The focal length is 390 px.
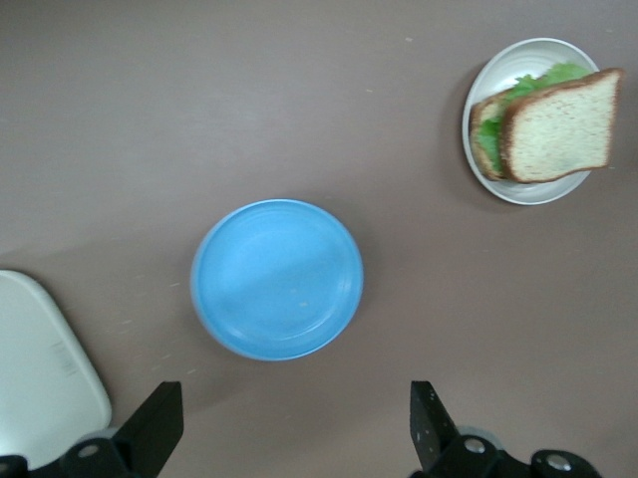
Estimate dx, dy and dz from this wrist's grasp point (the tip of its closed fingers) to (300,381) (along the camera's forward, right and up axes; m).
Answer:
(0.351, -0.019, -0.124)

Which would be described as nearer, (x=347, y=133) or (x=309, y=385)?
(x=347, y=133)

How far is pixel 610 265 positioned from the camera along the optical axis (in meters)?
0.567

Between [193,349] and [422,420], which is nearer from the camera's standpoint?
[422,420]

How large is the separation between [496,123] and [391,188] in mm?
145

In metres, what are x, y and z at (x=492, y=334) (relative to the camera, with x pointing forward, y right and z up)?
(0.553, 0.246, -0.131)

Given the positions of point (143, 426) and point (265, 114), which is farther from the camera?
point (265, 114)

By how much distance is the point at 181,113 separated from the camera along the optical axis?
427mm

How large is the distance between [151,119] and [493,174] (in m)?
0.413

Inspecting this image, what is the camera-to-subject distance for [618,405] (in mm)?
620

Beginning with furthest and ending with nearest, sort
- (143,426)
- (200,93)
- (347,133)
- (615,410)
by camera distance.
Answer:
(615,410)
(347,133)
(200,93)
(143,426)

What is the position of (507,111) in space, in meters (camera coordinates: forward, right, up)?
(0.432, 0.209, 0.149)

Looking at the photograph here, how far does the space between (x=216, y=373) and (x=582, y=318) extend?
1.758ft

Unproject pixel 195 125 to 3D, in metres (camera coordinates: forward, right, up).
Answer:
(0.433, -0.142, 0.132)

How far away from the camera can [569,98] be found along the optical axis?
424mm

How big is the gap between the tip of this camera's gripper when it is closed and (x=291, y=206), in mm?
305

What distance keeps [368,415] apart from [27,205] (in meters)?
0.497

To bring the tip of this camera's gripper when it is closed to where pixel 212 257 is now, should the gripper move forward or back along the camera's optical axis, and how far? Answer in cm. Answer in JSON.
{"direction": "forward", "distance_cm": 28.6}

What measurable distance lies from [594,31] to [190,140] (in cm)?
52.5

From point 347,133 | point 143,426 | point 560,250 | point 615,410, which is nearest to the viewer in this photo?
point 143,426

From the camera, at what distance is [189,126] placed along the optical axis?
0.432m

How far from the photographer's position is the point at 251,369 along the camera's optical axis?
0.500m

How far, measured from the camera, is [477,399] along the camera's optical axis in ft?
1.871

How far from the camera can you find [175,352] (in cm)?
47.9

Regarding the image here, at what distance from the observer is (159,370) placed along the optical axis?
480 mm

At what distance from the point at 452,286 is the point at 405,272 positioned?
73mm

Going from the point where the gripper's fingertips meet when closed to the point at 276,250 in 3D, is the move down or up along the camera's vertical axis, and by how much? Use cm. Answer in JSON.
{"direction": "up", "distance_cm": 5.3}
